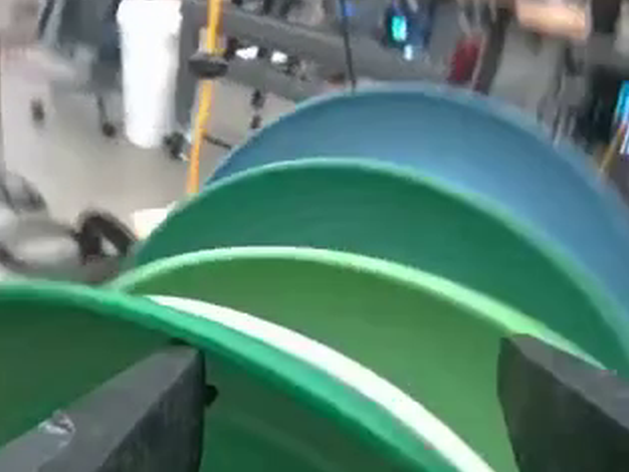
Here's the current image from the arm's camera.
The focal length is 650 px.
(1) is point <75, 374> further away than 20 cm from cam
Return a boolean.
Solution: false
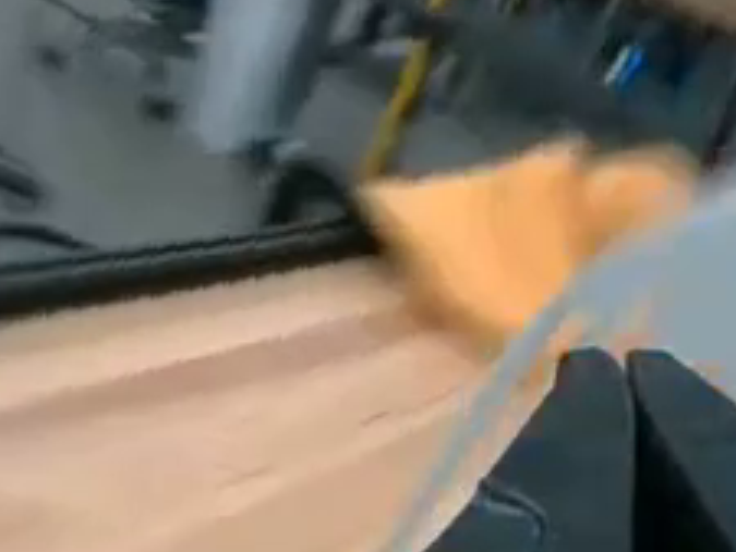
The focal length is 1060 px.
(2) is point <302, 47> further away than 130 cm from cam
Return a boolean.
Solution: true
